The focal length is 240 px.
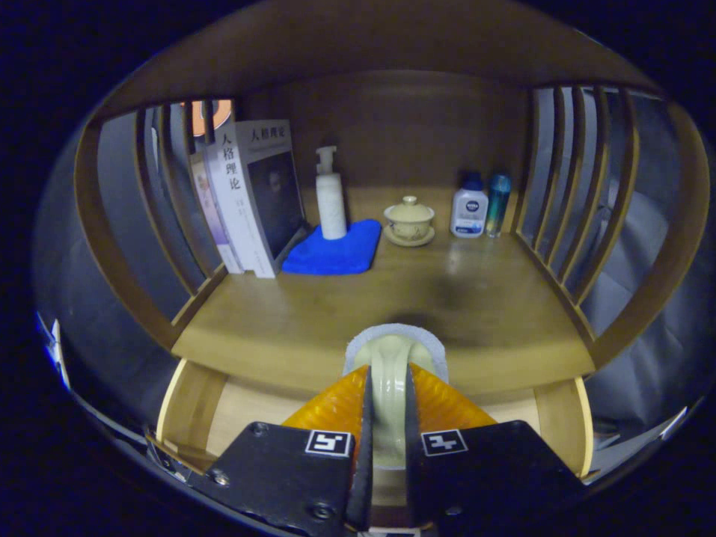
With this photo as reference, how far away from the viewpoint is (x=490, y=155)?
1.062 feet

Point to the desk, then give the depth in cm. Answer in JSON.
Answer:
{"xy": [386, 306], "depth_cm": 28.4}

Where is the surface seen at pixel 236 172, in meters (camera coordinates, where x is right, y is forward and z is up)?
(-0.160, 0.254, 0.138)

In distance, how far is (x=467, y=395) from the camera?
0.17 meters

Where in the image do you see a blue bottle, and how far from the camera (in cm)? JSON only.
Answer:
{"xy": [498, 203], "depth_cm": 35.8}

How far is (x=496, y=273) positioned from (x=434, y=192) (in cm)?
19.6

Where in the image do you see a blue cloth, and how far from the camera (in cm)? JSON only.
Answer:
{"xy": [337, 253], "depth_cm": 35.4}

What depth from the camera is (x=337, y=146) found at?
1.195 ft

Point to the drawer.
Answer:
(190, 411)

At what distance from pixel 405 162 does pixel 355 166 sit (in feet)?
0.29

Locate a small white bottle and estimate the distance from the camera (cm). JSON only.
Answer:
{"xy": [469, 212], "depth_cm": 36.8}

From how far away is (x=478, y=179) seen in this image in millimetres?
334

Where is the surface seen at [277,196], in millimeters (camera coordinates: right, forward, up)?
(-131, 354, 130)

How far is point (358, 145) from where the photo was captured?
0.36 metres

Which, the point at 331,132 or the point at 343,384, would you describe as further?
the point at 331,132

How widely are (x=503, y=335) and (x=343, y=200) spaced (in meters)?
0.36

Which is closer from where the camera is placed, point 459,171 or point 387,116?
point 387,116

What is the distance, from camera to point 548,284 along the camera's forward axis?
27.1 cm

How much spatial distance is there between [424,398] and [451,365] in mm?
125

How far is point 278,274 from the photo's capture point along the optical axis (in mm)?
365

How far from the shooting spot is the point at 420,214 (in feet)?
1.18

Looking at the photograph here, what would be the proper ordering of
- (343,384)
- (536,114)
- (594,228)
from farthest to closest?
(536,114) > (594,228) > (343,384)

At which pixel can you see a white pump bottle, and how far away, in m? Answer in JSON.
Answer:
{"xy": [331, 197], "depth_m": 0.384}
